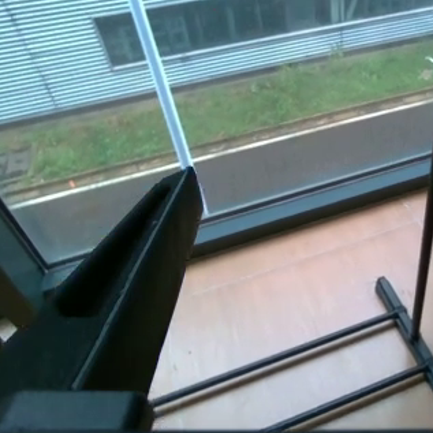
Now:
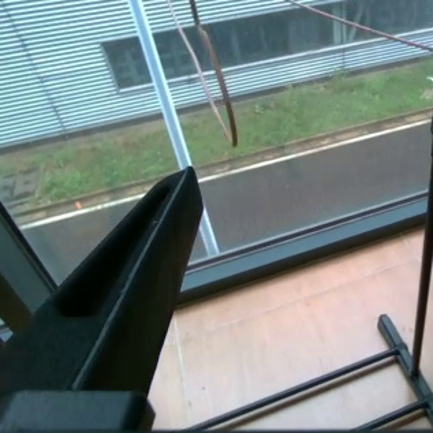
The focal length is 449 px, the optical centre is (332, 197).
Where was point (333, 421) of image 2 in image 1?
[328, 386]
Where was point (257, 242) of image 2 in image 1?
[248, 203]
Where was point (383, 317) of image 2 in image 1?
[381, 280]
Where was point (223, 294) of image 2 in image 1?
[212, 256]
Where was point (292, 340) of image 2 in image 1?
[285, 304]
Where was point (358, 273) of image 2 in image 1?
[355, 237]
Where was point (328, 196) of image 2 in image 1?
[324, 154]
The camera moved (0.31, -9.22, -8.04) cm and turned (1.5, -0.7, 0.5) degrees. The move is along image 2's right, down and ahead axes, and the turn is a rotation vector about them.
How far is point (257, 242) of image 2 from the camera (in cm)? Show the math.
Match in image 1: (248, 203)
Lens distortion: small
Without the rotation = (248, 203) rotated by (-1.5, 0.7, -0.5) degrees = (254, 215)
Shift in y = 215 − 242 = -27 px
Pixels from centre = 215 − 197 = 18 px
Depth = (focal length × move down − pixels from centre × move ahead) / shift = (449 × (-9.22) − 18 × (-8.04)) / (-27) = (-4139.78 − (-144.72)) / (-27) = -3995.06 / (-27) = 148.0 cm
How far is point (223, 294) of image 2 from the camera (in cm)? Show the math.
Match in image 1: (212, 256)
Lens distortion: small
Without the rotation = (212, 256) rotated by (-1.5, 0.7, -0.5) degrees = (218, 269)
Shift in y = 269 − 294 = -25 px
Pixels from centre = 269 − 197 = 72 px
Depth = (focal length × move down − pixels from centre × move ahead) / shift = (449 × (-9.22) − 72 × (-8.04)) / (-25) = (-4139.78 − (-578.88)) / (-25) = -3560.9 / (-25) = 142.4 cm
